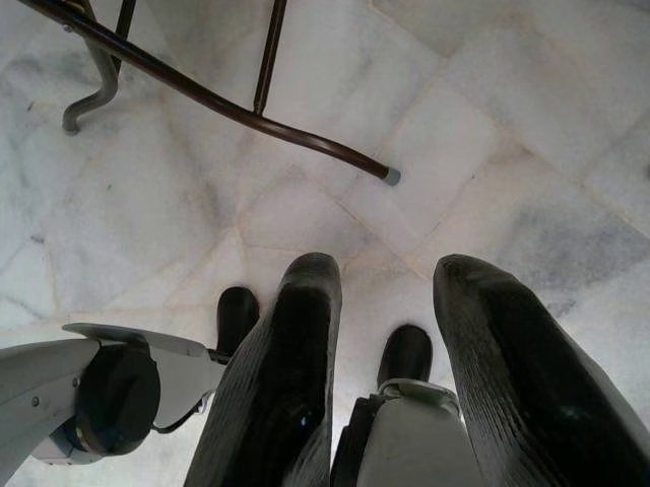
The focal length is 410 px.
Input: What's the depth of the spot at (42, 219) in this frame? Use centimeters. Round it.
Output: about 78 cm
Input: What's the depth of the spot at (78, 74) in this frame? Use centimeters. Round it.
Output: about 82 cm
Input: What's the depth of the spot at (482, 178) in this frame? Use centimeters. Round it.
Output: about 64 cm
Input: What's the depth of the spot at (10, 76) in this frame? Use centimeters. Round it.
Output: about 85 cm
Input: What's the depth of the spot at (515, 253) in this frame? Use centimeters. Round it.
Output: about 62 cm
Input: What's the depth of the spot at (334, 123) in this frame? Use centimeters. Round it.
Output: about 69 cm
